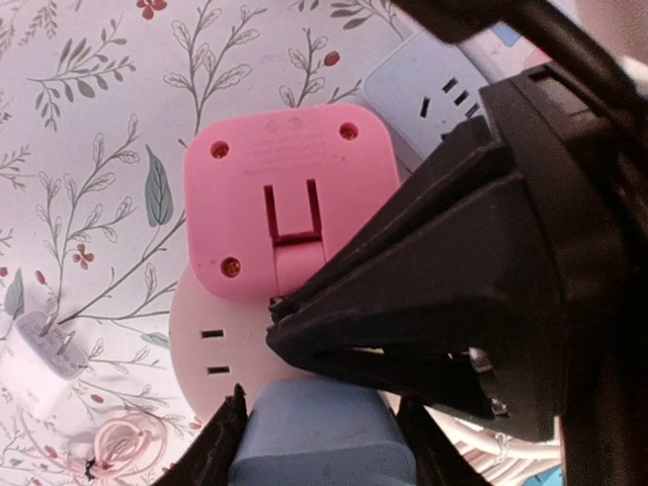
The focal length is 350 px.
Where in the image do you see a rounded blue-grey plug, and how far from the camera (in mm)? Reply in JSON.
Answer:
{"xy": [318, 451], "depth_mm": 62}

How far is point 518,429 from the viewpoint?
0.202 feet

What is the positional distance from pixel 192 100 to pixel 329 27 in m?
0.067

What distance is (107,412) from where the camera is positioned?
14.9 cm

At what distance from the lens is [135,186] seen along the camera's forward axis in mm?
135

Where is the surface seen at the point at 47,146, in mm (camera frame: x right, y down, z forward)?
(-134, -45, 128)

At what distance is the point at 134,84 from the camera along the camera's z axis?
5.05 inches

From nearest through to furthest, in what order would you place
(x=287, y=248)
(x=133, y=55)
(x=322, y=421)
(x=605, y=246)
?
(x=605, y=246) → (x=322, y=421) → (x=287, y=248) → (x=133, y=55)

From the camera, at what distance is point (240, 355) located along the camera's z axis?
103 mm

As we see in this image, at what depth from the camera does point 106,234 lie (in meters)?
0.137

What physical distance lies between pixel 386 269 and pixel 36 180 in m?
0.170

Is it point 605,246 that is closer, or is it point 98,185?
point 605,246

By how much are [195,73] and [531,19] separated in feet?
0.437

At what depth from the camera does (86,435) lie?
151 millimetres

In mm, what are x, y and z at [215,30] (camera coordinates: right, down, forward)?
(-46, -91, 128)

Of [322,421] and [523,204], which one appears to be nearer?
[523,204]

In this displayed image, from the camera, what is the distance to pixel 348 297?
68 mm

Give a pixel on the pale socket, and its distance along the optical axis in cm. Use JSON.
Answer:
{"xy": [201, 349], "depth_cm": 10.3}
